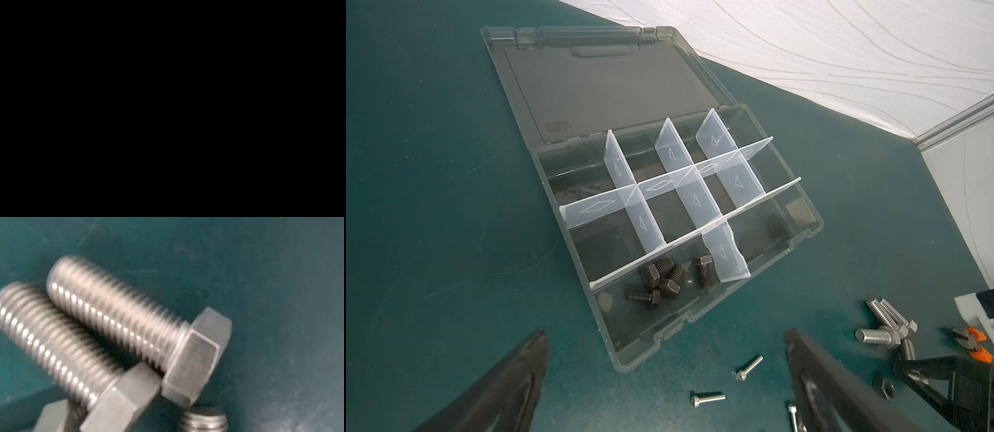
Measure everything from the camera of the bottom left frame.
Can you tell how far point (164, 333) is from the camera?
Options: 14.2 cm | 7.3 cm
7.3 cm
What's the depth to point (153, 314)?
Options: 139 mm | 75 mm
75 mm
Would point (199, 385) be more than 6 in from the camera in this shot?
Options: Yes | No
No
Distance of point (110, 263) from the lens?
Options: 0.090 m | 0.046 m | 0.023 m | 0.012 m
0.090 m
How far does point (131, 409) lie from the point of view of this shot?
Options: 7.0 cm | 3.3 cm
7.0 cm
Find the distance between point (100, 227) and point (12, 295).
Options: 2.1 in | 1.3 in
1.3 in
